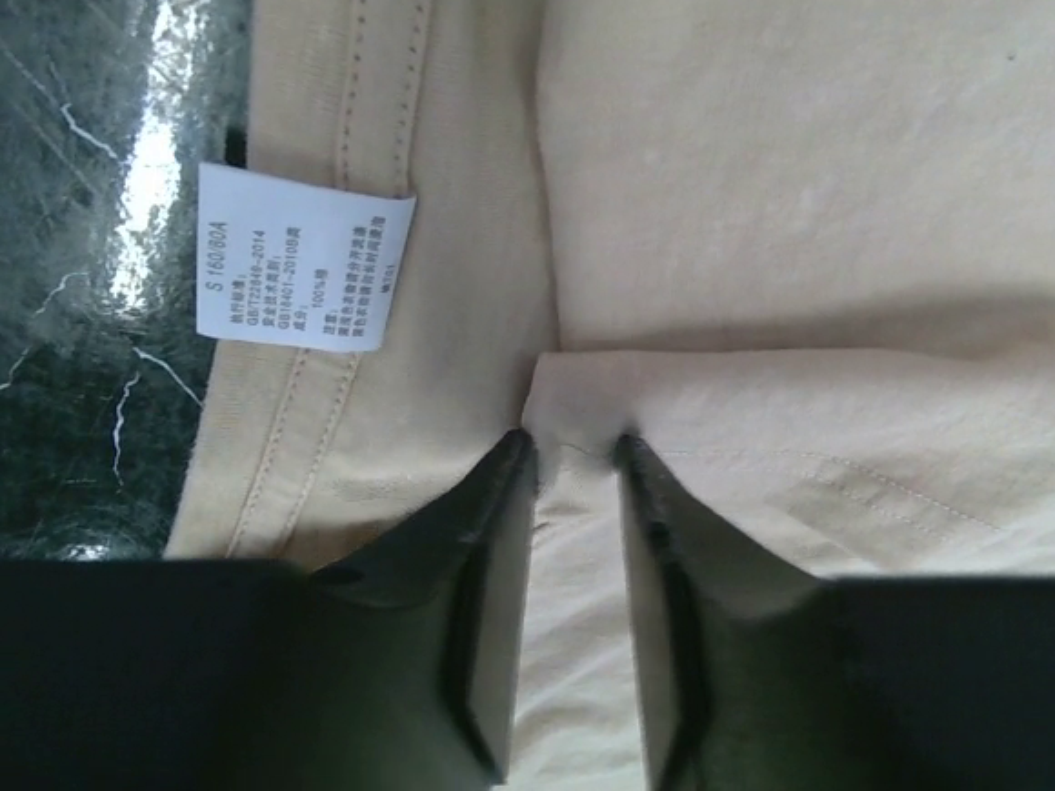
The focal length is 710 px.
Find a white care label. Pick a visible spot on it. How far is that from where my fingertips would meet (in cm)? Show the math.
Where the fingertips would meet: pixel (575, 453), depth ≈ 14.9 cm
White care label: pixel (297, 259), depth ≈ 11.6 cm
Forward = object depth − fingertip depth = 11.6 − 14.9 = -3.3 cm
Right of the fingertips ≈ -4.5 cm
Down from the fingertips ≈ -3.6 cm
Distance = √(forward² + right² + down²) = √((-3.3)² + (-4.5)² + (-3.6)²) = 6.6 cm
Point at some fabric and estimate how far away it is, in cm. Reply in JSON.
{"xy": [806, 186], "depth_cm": 13.6}
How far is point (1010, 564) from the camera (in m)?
0.237
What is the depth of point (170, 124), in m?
0.106
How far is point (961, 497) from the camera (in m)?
0.181
